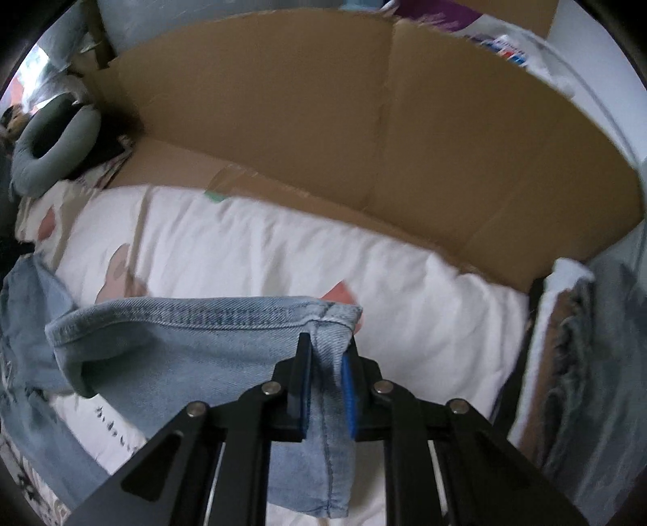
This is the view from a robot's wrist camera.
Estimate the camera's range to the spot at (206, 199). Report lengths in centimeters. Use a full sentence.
The range from the camera to the spot at (206, 199) is 29.5 cm.

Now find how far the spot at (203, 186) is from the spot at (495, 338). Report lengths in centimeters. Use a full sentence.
The direct distance between the spot at (495, 338) and the spot at (203, 186) works out to 42.8 cm.

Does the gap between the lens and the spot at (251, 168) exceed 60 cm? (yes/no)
No.

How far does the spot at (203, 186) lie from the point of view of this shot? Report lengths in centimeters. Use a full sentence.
The camera is separated from the spot at (203, 186) by 32.4 cm.

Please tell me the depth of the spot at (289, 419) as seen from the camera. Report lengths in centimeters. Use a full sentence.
The distance from the camera to the spot at (289, 419) is 6.6 cm.

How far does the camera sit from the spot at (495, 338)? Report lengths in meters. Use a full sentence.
Relative to the camera, the spot at (495, 338) sits at a depth of 0.213 m.

